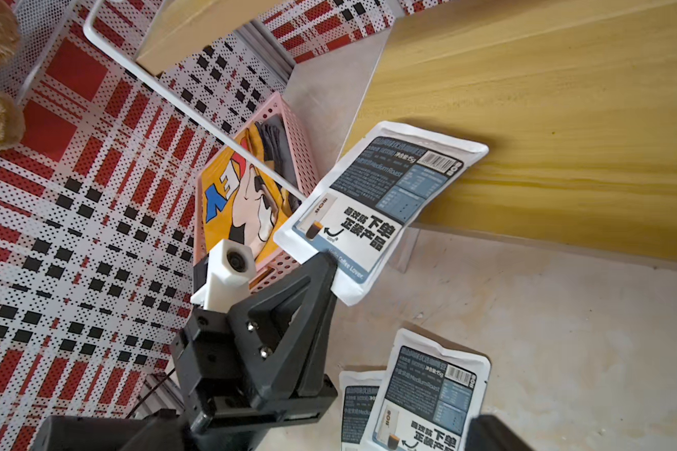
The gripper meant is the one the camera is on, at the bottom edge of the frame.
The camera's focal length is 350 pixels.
To point right at the bag at pixel (402,162), I need to shift two inches to the right and one inch up.
With the gripper as reference, the pink basket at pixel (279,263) sits to the left.
Ignoring sideways offset, the bag at pixel (402,162) is ahead of the fingertips along the gripper's pointing direction by seven inches.
The forward distance from the fingertips along the tool axis to the pink basket is fifteen inches.
